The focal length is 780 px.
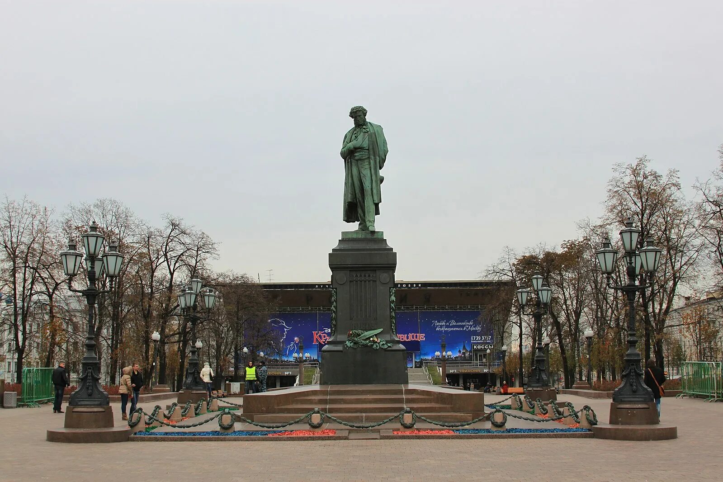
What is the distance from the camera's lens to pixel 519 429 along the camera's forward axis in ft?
54.7

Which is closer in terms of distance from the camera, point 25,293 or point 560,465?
point 560,465

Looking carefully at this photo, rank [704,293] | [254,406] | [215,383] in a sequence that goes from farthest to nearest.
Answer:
[215,383]
[704,293]
[254,406]

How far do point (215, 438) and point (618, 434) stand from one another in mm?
8035

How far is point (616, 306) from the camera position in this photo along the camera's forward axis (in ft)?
145

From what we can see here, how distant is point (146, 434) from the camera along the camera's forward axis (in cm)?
1620

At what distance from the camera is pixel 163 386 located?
148 ft

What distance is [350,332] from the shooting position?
66.5 ft

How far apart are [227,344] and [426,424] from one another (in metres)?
41.9

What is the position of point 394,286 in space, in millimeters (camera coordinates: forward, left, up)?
(21438, -893, -1247)

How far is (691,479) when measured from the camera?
10.3m

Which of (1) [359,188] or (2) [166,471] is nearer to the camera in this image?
(2) [166,471]

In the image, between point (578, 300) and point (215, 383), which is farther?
point (215, 383)

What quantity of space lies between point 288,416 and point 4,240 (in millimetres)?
26266

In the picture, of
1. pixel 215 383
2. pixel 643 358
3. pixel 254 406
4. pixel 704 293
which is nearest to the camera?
pixel 254 406

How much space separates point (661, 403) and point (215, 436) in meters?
21.6

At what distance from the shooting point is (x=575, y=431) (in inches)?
636

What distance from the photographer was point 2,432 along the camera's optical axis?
18438 mm

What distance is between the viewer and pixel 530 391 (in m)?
26.4

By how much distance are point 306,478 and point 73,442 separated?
7.11 m

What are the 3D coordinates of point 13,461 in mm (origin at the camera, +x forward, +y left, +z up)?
(12547, 5585, -3548)

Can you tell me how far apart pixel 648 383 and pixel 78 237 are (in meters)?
32.4

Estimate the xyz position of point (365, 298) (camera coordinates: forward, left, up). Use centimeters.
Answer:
(2088, -10, -153)
